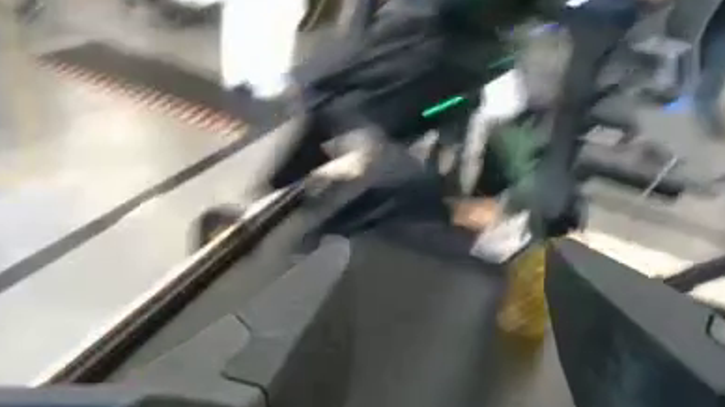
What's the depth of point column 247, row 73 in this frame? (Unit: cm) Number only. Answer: 348.7
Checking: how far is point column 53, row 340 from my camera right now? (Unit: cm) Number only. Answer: 175.5
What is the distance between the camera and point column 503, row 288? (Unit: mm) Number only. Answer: 814
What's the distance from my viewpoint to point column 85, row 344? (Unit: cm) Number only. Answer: 62.2
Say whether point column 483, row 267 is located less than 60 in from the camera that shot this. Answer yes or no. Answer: Yes.
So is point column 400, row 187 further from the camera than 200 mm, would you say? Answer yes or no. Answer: Yes.
